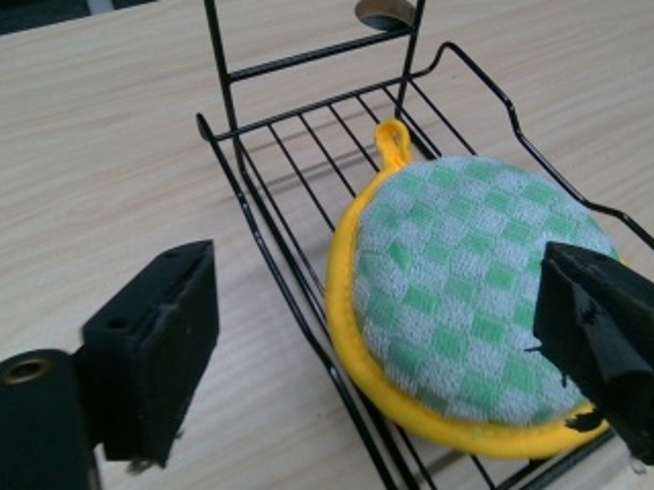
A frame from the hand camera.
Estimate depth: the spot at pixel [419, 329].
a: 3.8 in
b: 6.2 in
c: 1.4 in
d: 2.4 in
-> b
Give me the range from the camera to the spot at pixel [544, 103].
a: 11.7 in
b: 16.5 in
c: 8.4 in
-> a
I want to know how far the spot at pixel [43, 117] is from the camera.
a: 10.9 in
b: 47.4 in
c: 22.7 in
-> a
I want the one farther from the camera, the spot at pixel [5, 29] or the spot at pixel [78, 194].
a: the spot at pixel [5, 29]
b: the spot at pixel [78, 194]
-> a
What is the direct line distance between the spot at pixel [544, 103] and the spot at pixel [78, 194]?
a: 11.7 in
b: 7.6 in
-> a
